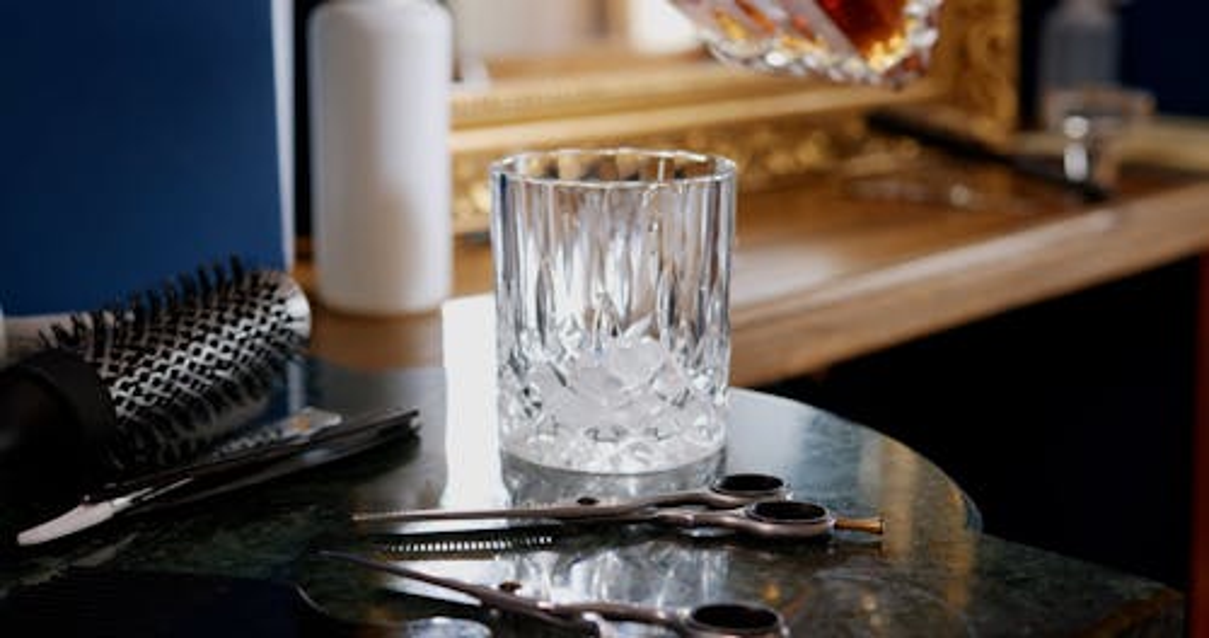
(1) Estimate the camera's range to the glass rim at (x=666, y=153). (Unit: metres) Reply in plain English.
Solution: From the viewpoint of this photo, the glass rim at (x=666, y=153) is 0.964 m away.
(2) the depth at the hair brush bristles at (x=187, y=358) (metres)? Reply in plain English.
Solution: The camera is separated from the hair brush bristles at (x=187, y=358) by 0.911 m.
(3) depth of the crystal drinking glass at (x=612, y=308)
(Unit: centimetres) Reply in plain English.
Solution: Seen from the camera, the crystal drinking glass at (x=612, y=308) lies at a depth of 90.6 cm.
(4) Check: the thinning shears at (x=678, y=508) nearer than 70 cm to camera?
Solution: no
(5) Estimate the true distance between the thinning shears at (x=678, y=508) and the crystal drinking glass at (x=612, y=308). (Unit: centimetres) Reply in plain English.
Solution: Going straight from the thinning shears at (x=678, y=508) to the crystal drinking glass at (x=612, y=308) covers 8.3 cm.
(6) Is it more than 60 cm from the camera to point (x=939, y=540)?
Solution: yes
